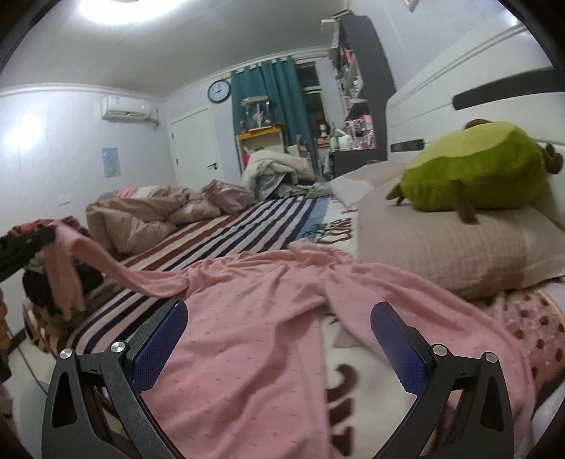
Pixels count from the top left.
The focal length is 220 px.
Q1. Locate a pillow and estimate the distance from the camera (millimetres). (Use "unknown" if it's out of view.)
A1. <441, 247>, 237 mm

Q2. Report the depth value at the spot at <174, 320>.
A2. 96 mm.

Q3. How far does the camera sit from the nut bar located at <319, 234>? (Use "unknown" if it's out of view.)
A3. unknown

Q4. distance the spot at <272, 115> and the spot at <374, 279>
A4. 3084 mm.

